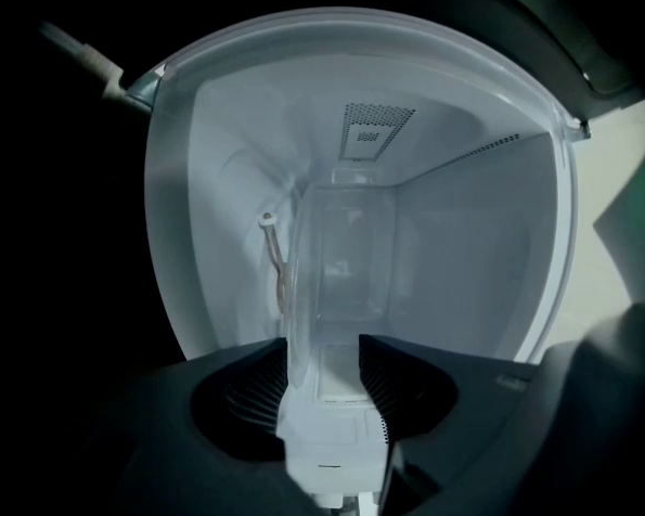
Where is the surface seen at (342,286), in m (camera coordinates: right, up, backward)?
(0.041, -0.061, -0.341)

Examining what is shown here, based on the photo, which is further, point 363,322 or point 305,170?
point 363,322

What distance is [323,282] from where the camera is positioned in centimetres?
33.9

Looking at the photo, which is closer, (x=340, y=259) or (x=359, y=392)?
(x=359, y=392)

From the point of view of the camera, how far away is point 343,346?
250 millimetres

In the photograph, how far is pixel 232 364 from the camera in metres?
0.050

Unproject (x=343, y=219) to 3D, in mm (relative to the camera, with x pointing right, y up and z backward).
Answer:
(40, 75, -314)

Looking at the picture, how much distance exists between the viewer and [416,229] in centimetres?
23.8

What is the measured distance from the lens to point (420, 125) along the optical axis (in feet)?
0.361

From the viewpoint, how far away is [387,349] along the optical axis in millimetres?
68

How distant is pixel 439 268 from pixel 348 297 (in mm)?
199

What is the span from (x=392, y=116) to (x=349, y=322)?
332 millimetres

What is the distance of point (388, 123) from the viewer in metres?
0.117

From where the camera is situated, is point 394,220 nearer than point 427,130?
No

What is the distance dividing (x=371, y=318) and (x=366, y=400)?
0.191 m

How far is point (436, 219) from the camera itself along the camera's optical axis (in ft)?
0.616

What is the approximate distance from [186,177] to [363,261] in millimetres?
315

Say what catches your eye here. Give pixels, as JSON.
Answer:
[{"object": "clear glass turntable plate", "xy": [337, 268]}]
